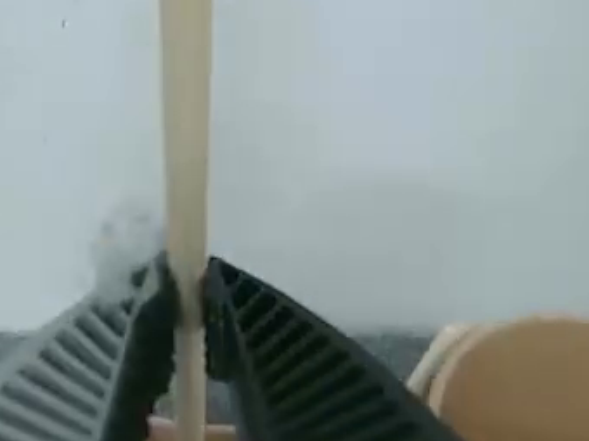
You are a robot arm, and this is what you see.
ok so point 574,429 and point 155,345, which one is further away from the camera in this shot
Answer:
My answer is point 574,429.
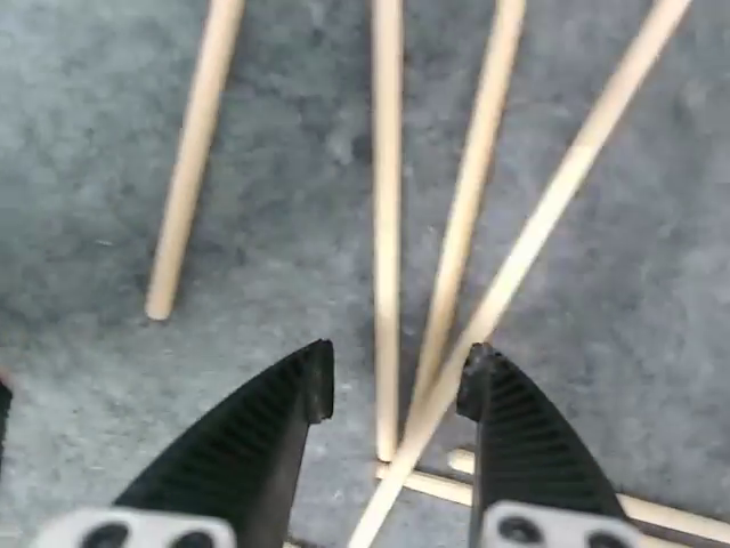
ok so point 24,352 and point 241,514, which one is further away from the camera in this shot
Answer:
My answer is point 24,352.
